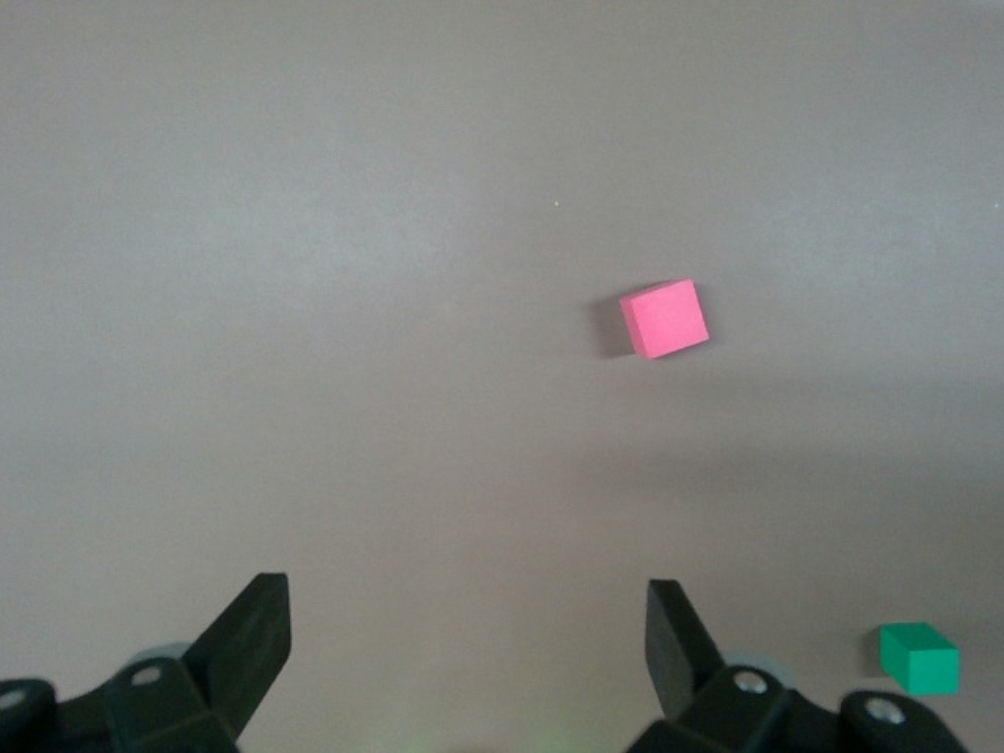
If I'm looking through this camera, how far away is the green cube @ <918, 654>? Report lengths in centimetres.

roughly 61.4cm

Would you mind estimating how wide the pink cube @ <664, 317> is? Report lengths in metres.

roughly 0.067m

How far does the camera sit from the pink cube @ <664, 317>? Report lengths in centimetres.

roughly 56.3cm

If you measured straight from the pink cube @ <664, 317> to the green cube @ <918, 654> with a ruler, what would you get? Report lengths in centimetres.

roughly 43.8cm

